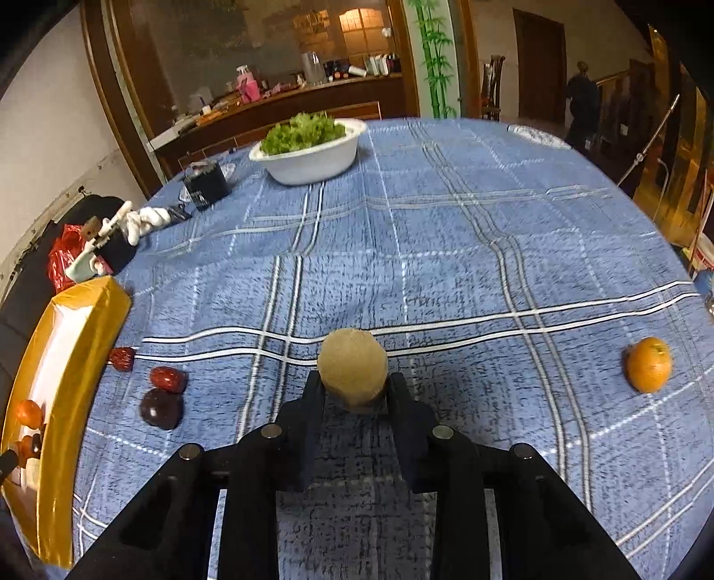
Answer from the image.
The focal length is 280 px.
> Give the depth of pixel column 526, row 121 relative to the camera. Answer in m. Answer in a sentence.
The estimated depth of pixel column 526, row 121 from the camera is 2.780 meters.
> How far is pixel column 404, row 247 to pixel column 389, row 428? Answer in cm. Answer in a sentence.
Pixel column 404, row 247 and pixel column 389, row 428 sit about 13.2 centimeters from each other.
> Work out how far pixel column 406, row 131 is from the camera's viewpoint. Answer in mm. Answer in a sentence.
From the viewpoint of this photo, pixel column 406, row 131 is 367 millimeters away.
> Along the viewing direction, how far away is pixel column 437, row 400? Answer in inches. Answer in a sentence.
The z-distance from the camera to pixel column 437, row 400 is 4.9 inches.
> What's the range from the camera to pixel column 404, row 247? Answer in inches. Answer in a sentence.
Measured from the camera, pixel column 404, row 247 is 7.9 inches away.
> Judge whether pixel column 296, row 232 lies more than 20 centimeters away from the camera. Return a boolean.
True
